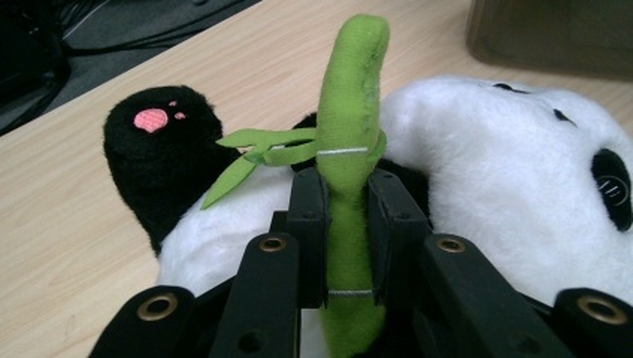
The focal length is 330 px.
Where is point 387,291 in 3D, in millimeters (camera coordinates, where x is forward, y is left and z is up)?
(80, -17, -28)

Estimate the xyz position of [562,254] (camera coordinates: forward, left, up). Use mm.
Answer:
(80, -61, -19)

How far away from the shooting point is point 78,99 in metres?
0.322

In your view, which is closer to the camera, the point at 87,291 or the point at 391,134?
the point at 391,134

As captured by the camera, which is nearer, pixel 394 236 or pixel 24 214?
pixel 394 236

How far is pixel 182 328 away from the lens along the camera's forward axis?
0.177ft

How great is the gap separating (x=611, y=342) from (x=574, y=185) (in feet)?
0.148

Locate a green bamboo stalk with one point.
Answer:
(351, 90)

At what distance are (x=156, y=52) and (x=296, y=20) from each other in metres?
1.264

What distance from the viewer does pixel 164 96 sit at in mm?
110

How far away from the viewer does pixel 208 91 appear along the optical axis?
0.297 meters

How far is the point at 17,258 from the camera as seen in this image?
0.247 metres

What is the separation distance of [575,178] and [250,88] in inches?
10.08

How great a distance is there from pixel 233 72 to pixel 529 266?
28.6 centimetres

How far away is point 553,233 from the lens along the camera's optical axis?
80 mm

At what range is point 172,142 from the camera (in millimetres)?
100

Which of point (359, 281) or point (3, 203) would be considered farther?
point (3, 203)

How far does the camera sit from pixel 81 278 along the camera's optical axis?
231mm
